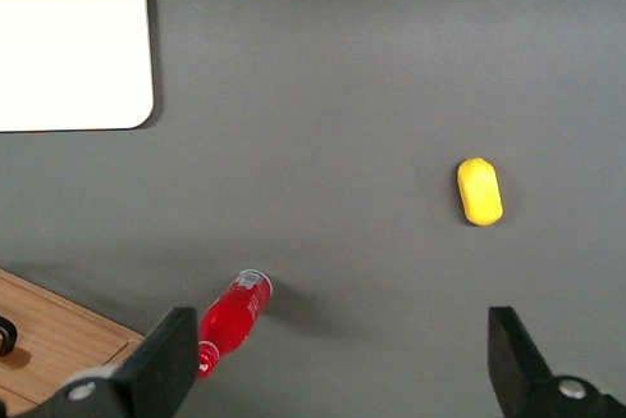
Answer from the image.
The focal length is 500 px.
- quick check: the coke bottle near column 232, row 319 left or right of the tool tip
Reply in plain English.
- To bring the tool in line with the coke bottle near column 232, row 319, nudge it left.
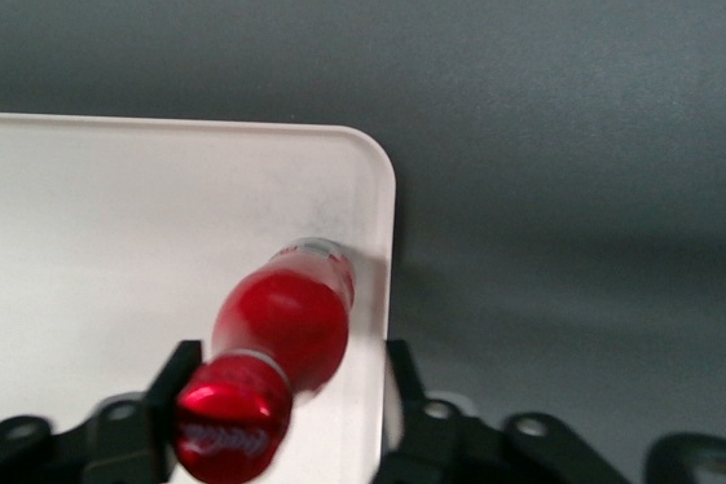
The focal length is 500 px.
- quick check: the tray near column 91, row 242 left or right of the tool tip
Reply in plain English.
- To bring the tool in line with the tray near column 91, row 242, nudge it left.
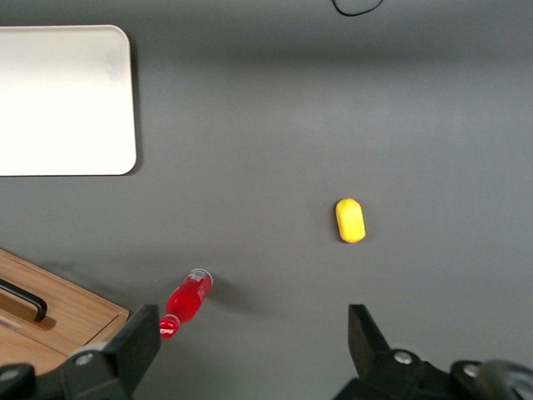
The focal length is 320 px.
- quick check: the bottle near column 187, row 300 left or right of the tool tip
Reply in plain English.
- To bring the tool in line with the bottle near column 187, row 300, nudge it left.
